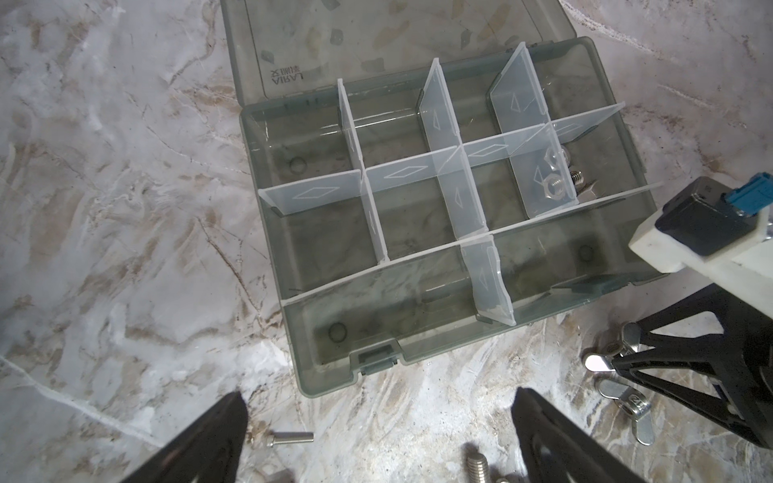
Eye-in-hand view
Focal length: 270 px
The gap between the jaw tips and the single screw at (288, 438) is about 166mm.
